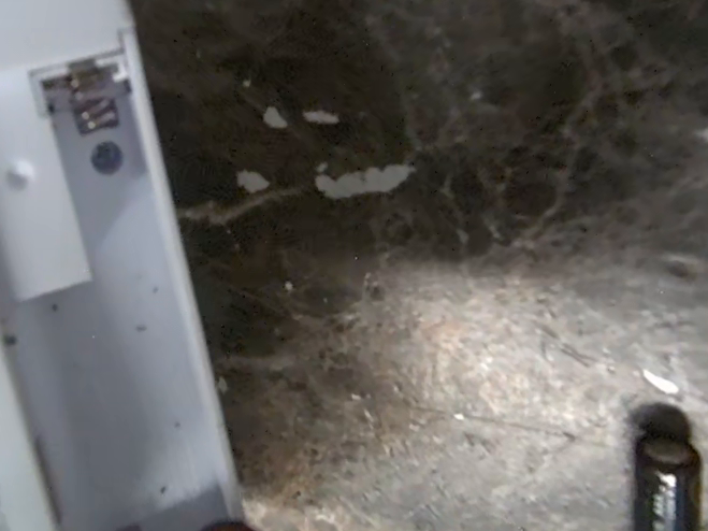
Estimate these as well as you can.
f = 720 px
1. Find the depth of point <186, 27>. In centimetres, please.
13.6 centimetres.
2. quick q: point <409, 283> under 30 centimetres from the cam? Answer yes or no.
Yes.
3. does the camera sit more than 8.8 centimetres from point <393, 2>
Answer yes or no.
Yes.
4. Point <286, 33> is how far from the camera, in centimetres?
13.2 centimetres.
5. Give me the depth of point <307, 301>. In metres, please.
0.150 metres.
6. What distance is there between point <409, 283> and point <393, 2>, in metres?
0.049 metres.
